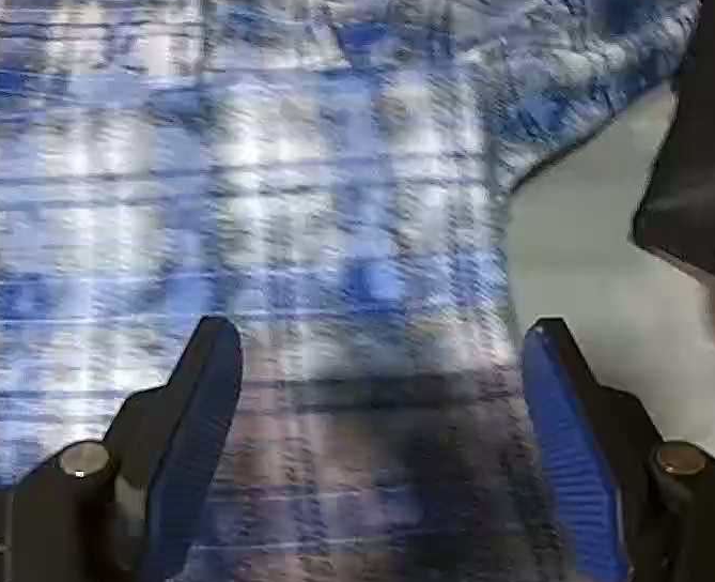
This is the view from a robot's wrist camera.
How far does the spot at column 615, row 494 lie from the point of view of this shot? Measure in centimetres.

Approx. 7.7 cm.

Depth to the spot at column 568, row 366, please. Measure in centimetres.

Approx. 10.3 cm.

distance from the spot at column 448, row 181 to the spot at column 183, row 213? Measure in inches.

Approx. 2.7 in.

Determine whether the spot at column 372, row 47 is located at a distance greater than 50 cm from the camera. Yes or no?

No.

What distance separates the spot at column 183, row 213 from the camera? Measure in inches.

Approx. 6.4 in.

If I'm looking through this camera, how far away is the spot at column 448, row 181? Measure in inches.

Approx. 6.5 in.

